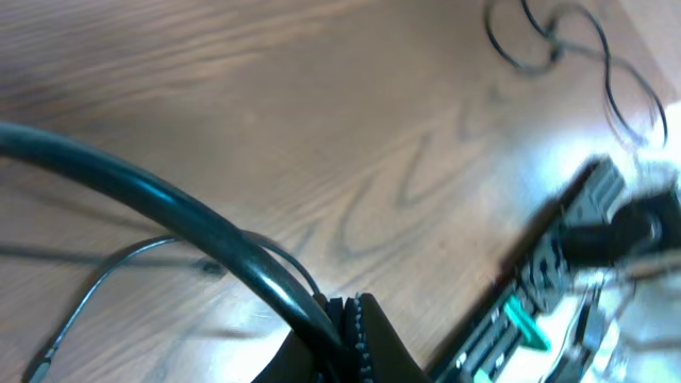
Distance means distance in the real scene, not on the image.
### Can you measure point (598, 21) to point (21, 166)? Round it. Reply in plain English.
distance from point (598, 21) to point (21, 166) is roughly 91 cm

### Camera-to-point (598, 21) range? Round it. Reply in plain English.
Point (598, 21) has a depth from the camera of 67 cm.

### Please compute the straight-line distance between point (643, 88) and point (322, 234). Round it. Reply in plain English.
distance from point (643, 88) to point (322, 234) is roughly 74 cm

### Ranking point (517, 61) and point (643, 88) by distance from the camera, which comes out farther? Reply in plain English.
Comparing point (643, 88) and point (517, 61), the more distant object is point (643, 88).

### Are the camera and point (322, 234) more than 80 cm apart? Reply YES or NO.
NO

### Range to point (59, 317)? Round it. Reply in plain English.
The camera is separated from point (59, 317) by 27 cm.

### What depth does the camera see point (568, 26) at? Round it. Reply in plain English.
Point (568, 26) is at a depth of 63 cm.

